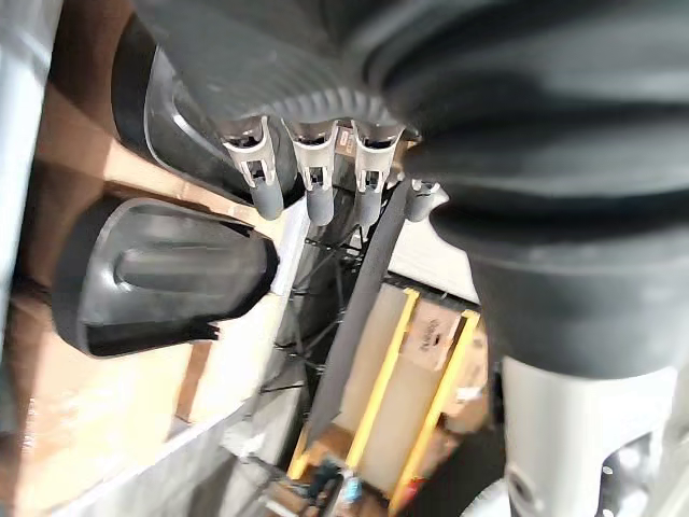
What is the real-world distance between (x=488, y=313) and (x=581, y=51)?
43 millimetres

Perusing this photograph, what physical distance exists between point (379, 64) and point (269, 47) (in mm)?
22

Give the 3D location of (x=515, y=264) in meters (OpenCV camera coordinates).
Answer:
(0.026, -0.001, 0.052)

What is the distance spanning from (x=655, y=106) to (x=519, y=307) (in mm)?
32

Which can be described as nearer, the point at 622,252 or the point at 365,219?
the point at 622,252

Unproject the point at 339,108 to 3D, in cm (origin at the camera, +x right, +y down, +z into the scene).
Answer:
(-0.4, -4.0, 8.1)

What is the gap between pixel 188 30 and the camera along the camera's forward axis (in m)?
0.062

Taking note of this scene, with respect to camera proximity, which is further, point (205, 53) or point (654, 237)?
point (205, 53)

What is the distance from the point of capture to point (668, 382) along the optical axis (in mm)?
52

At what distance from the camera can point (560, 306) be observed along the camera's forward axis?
0.051 m

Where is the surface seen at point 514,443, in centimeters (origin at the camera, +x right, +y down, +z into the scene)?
(3.3, 3.5, 6.6)

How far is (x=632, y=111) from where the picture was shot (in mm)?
41

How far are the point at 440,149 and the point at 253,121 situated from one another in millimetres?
73

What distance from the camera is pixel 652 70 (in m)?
0.038

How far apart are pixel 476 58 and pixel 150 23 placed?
0.199 ft

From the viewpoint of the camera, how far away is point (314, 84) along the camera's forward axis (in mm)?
73

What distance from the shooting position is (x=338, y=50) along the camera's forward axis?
60 millimetres

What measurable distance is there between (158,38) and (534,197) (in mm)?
79

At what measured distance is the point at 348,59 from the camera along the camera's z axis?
0.061m

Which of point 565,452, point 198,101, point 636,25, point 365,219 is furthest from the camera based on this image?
point 365,219

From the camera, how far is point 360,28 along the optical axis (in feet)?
0.172

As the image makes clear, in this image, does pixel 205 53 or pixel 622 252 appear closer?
pixel 622 252

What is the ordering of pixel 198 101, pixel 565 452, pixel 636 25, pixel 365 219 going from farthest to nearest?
pixel 365 219
pixel 198 101
pixel 565 452
pixel 636 25
